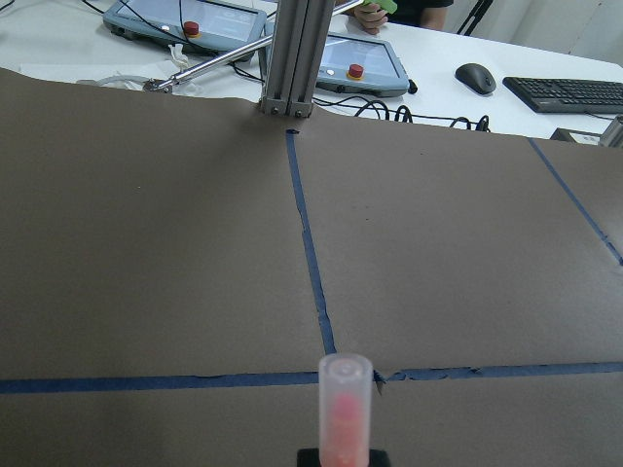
Does the spot at pixel (590, 264) or the spot at pixel (392, 437) sit farther from the camera? Use a full sentence.
For the spot at pixel (590, 264) versus the spot at pixel (392, 437), the deeper object is the spot at pixel (590, 264).

What's the camera's distance to the spot at pixel (589, 367)? No need to be exact. Use a full sentence.
The spot at pixel (589, 367) lies at roughly 0.43 meters from the camera.

Compute the depth of the spot at pixel (563, 303) in camera coordinates. No need to be exact. Use a full sentence.
Along the camera's viewing axis, the spot at pixel (563, 303) is 0.48 meters out.

How far away does the spot at pixel (445, 210) sit from the point where this was shot? No need to be exact. Use a full sentence.
The depth of the spot at pixel (445, 210) is 0.55 meters.

Ranking the spot at pixel (318, 15) and the spot at pixel (209, 330) by distance from the camera, which comes out farther? Use a full sentence.
Between the spot at pixel (318, 15) and the spot at pixel (209, 330), the greater distance from the camera belongs to the spot at pixel (318, 15).

What's the straight distance from the spot at pixel (589, 367) over to the spot at pixel (445, 210)? No need to be exact. Use a full sentence.
Between the spot at pixel (589, 367) and the spot at pixel (445, 210), the distance is 0.22 meters.

How far is the spot at pixel (563, 303) from the spot at pixel (392, 437)? No need to be exact. Use a full sentence.
The spot at pixel (392, 437) lies at a distance from the spot at pixel (563, 303) of about 0.26 meters.

